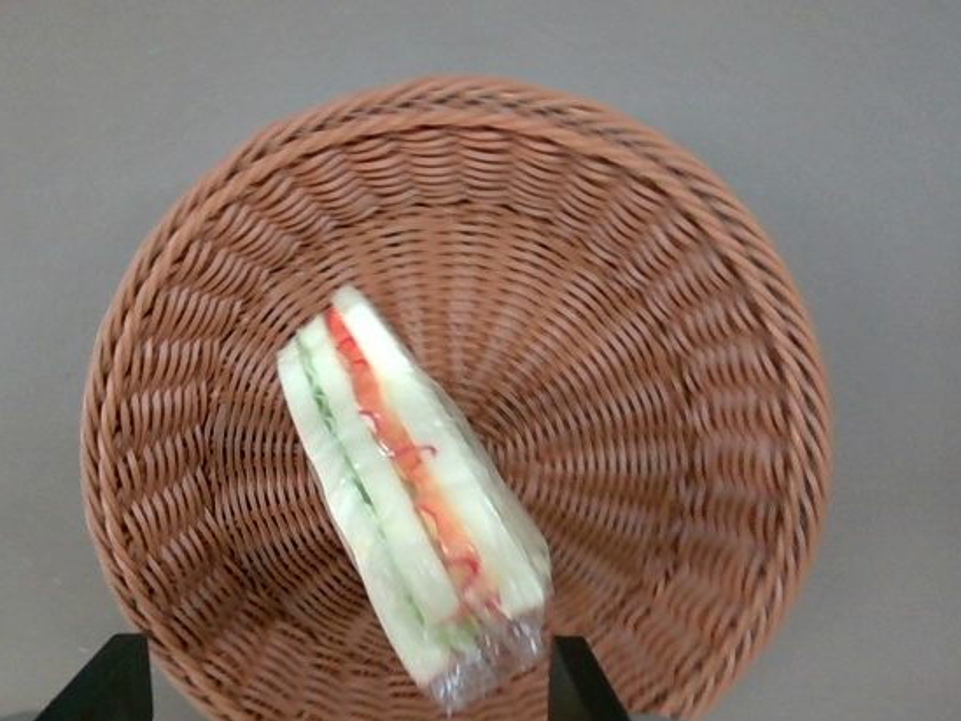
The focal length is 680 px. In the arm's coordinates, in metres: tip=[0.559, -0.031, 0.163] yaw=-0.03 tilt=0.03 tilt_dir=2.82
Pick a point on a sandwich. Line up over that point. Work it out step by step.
Sandwich: pixel (410, 501)
Spot straight below the gripper: (370, 568)
Gap right in the image ≈ 0.012 m
Gap up in the image ≈ 0.020 m
Image right, in the arm's axes = (cos(yaw), sin(yaw)) = (cos(-0.03), sin(-0.03)) = (1.000, -0.030)
Image up, in the arm's axes = (-sin(yaw), cos(yaw)) = (0.030, 1.000)
Move = gap right · image right + gap up · image up = 0.012 · (1.000, -0.030) + 0.020 · (0.030, 1.000) = (0.013, 0.020) m
New position = tip + move = (0.559, -0.031) + (0.013, 0.020) = (0.572, -0.011) m
Distance to move = √(0.013² + 0.020²) = 0.024 m
Lined up already (within 0.02 m)? 0.024 ≥ 0.02, so no
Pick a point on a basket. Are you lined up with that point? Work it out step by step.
Basket: pixel (664, 349)
Spot straight below the gripper: (370, 568)
Gap right in the image ≈ 0.122 m
Gap up in the image ≈ 0.065 m
Image right, in the arm's axes = (cos(yaw), sin(yaw)) = (cos(-0.03), sin(-0.03)) = (1.000, -0.030)
Image up, in the arm's axes = (-sin(yaw), cos(yaw)) = (0.030, 1.000)
Move = gap right · image right + gap up · image up = 0.122 · (1.000, -0.030) + 0.065 · (0.030, 1.000) = (0.124, 0.061) m
New position = tip + move = (0.559, -0.031) + (0.124, 0.061) = (0.683, 0.030) m
Distance to move = √(0.124² + 0.061²) = 0.138 m
Lined up (within 0.02 m)? 0.138 ≥ 0.02, so no
